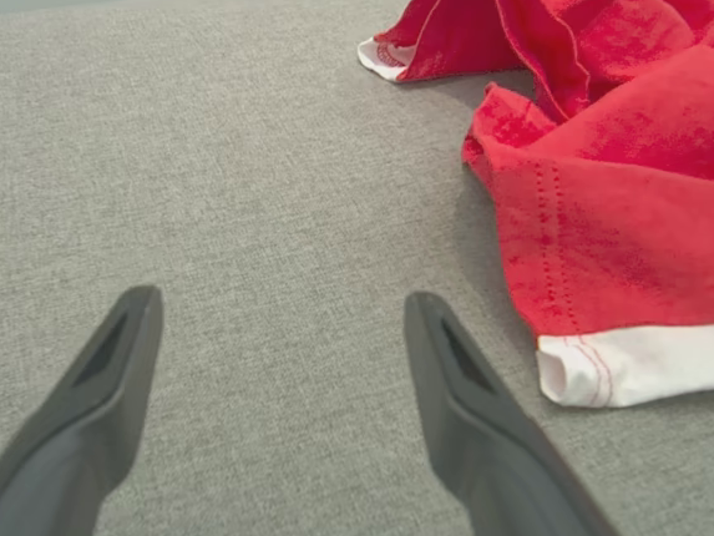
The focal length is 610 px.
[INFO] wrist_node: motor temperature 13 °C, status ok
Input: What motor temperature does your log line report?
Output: 13 °C
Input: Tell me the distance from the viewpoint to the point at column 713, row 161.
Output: The point at column 713, row 161 appears at a camera distance of 0.245 m.
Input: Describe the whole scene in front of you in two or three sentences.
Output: A crumpled red garment or cloth with white trim and visible stitching lies on a grey, fabric-like surface, towards the right side of the view. Two dark grey gripper fingers reach in from the bottom of the picture. The rest of the surface is bare.
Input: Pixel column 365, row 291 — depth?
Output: The photo places pixel column 365, row 291 at a depth of 0.198 m.
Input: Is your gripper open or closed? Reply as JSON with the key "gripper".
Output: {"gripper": "open"}
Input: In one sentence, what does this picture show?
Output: It shows a pair of grey gripper fingers over a grey textured surface, with a rumpled red piece of fabric with white edging lying to the right.
